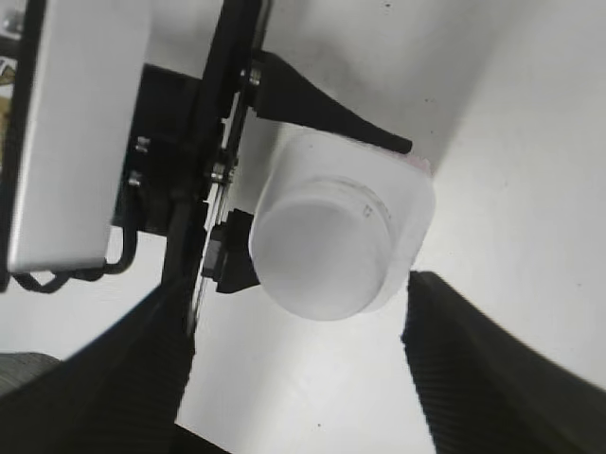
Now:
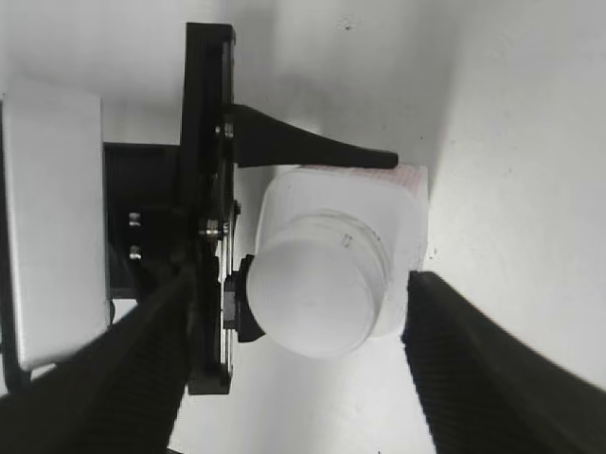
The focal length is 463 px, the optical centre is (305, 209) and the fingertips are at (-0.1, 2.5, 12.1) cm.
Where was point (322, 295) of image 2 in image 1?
[330, 260]
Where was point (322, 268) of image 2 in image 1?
[340, 233]
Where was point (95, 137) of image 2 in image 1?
[141, 48]
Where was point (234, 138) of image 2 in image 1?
[259, 85]
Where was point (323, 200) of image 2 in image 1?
[343, 167]
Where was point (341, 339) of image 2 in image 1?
[337, 307]
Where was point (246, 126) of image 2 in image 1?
[274, 76]
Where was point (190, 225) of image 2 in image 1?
[198, 164]
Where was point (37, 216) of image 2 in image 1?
[60, 114]
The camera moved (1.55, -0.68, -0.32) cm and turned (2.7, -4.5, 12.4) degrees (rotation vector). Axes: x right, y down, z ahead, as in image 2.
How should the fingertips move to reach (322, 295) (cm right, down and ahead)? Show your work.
Match in image 1: (330, 260)
Lens distortion: small
Corrected for the turn = (330, 260) rotated by (-2.7, 4.5, -12.4) degrees = (380, 272)
Parallax in x = 380 - 322 = 58 px
Pixels from centre = 380 - 305 = 75 px
Depth = (focal length × move right - pixels from centre × move ahead) / parallax = (463 × 1.55 - 75 × (-0.32)) / 58 = (717.65 - (-24)) / 58 = 741.65 / 58 = 12.8 cm
Right of the camera = (x - centre x) × depth / focal length = (322 - 305) × 12.8 / 463 = 0.5 cm
Down from the camera = (y - centre y) × depth / focal length = (295 - 209) × 12.8 / 463 = 2.4 cm
Offset = (right, down, depth) - fingertips = (0.5, 2.4, 12.8) - (-0.1, 2.5, 12.1) = (0.6, -0.1, 0.7) cm
Would closing now pinch that exact spot? maybe
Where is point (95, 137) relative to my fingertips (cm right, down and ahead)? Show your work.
Match in image 1: (141, 48)
Lens distortion: small
Corrected for the turn = (141, 48) rotated by (-2.7, 4.5, -12.4) degrees = (156, 109)
Parallax in x = 156 - 95 = 61 px
Pixels from centre = 156 - 305 = -149 px
Depth = (focal length × move right - pixels from centre × move ahead) / parallax = (463 × 1.55 - (-149) × (-0.32)) / 61 = (717.65 - 47.68) / 61 = 669.97 / 61 = 11.0 cm
Right of the camera = (x - centre x) × depth / focal length = (95 - 305) × 11.0 / 463 = -5.0 cm
Down from the camera = (y - centre y) × depth / focal length = (137 - 209) × 11.0 / 463 = -1.7 cm
Offset = (right, down, depth) - fingertips = (-5.0, -1.7, 11.0) - (-0.1, 2.5, 12.1) = (-4.9, -4.2, -1.1) cm
Would closing now pinch that exact spot? no
